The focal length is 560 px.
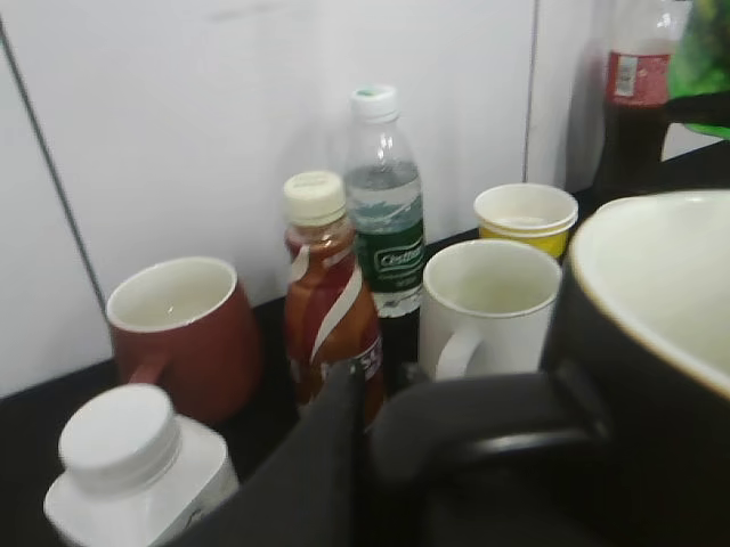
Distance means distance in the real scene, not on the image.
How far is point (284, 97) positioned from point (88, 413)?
26.6 cm

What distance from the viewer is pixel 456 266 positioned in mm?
353

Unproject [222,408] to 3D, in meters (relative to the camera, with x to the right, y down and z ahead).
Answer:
(-0.086, 0.094, 0.341)

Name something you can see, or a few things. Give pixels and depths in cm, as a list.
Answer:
- white jar (132, 463): 19.6 cm
- dark-red mug (184, 335): 31.4 cm

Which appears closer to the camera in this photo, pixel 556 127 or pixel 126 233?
pixel 126 233

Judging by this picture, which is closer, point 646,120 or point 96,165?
point 96,165

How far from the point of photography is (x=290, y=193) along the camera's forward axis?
27.5cm

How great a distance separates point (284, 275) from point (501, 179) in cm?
22.9

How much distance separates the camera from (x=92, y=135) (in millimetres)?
360

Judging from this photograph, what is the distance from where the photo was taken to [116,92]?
1.170ft

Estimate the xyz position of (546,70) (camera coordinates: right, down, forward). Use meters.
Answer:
(0.164, -0.167, 0.510)

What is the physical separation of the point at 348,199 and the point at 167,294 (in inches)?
5.42

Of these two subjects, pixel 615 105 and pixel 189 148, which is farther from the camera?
pixel 615 105

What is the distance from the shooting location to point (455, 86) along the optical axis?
1.549 ft

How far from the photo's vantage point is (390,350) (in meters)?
0.397

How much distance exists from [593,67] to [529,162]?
0.105 meters

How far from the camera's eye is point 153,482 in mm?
202

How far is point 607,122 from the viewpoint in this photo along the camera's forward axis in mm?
520
